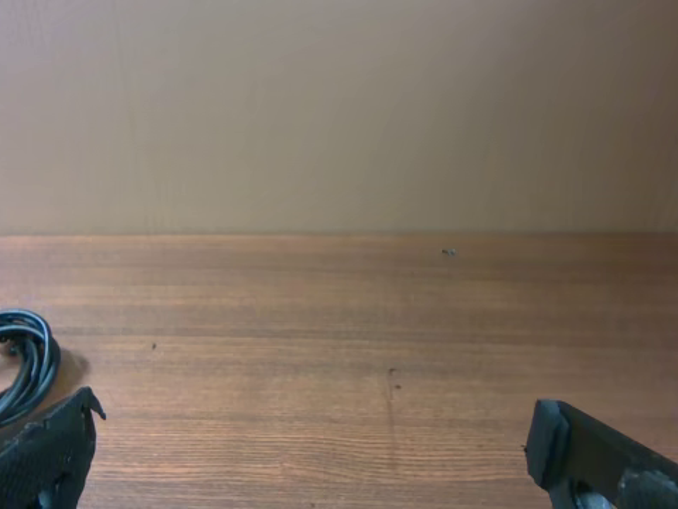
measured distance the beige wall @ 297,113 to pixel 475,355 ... 352 mm.
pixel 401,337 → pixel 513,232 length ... 307 mm.
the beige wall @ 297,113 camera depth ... 566 mm.
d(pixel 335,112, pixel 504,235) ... 288 mm.
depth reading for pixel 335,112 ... 568 mm.
